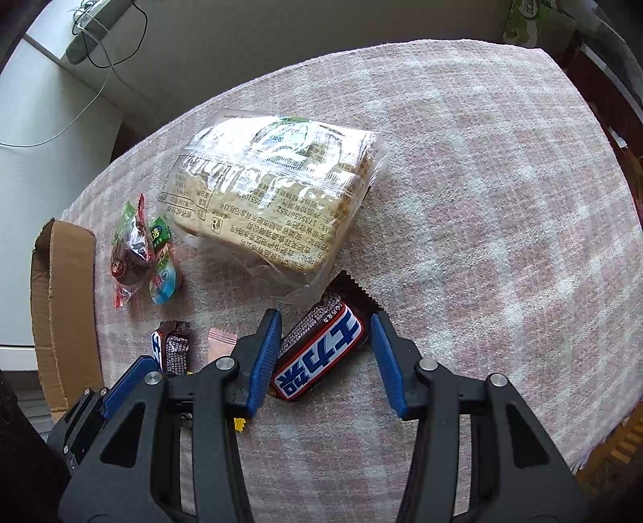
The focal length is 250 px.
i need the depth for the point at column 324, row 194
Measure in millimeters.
107 mm

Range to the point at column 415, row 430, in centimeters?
10.8 cm

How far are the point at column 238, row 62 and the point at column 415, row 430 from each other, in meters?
0.694 m

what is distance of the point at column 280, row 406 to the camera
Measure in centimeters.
12.7 cm

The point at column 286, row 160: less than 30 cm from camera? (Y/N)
Y

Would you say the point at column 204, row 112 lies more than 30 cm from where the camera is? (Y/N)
N

